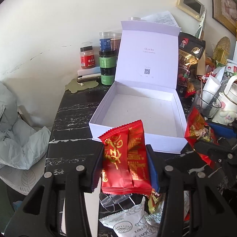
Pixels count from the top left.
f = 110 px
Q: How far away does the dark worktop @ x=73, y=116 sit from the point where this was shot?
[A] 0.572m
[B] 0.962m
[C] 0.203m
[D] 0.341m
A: [D]
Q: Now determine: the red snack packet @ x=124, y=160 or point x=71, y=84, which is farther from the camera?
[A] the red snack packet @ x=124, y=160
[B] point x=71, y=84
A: [B]
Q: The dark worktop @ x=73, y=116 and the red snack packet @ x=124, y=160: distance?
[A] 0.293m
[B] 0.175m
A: [A]
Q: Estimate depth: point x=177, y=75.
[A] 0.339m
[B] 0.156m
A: [A]
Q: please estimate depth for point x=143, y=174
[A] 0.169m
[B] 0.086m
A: [B]
